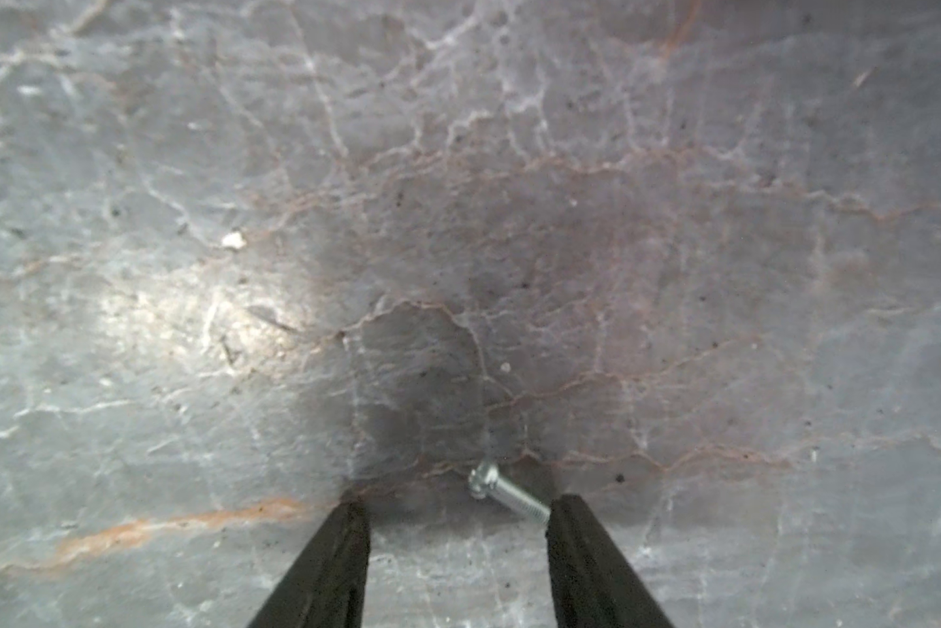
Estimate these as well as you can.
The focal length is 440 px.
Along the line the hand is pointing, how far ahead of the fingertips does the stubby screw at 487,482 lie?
5 mm
